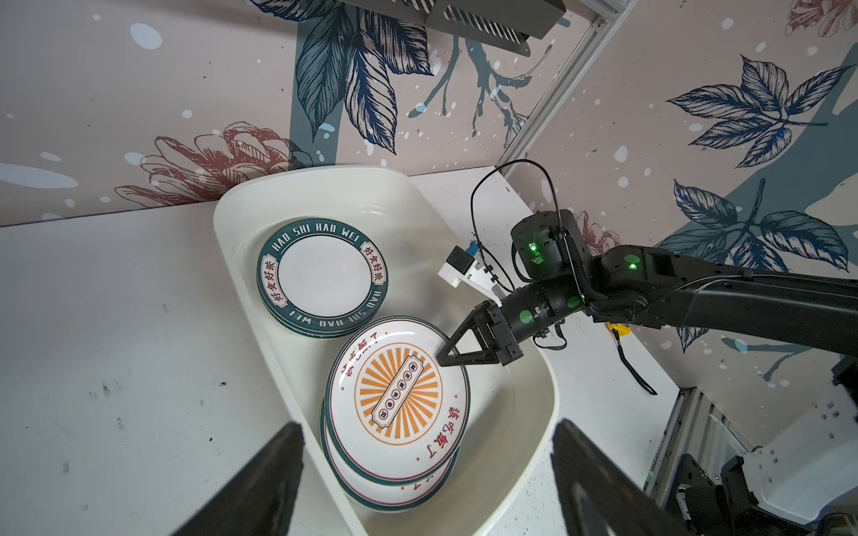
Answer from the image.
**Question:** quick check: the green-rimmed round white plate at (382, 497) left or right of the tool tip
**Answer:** left

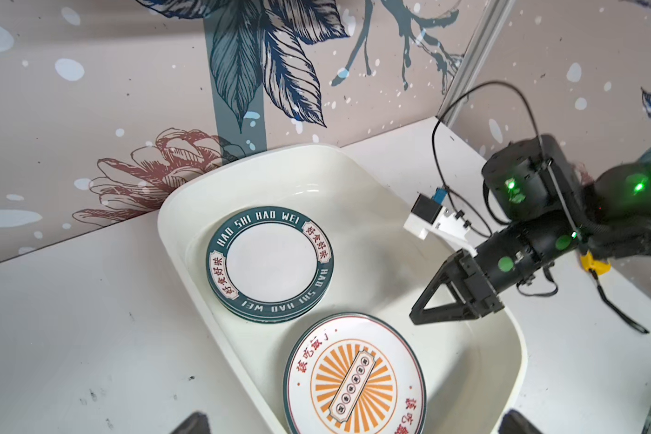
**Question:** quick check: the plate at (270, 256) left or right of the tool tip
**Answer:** left

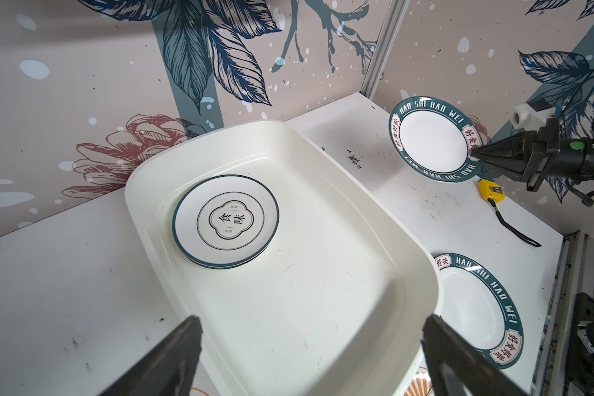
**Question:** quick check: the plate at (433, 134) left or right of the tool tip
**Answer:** right

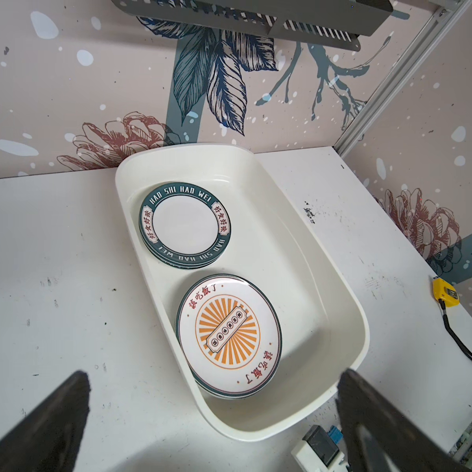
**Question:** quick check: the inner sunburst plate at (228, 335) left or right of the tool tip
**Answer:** right

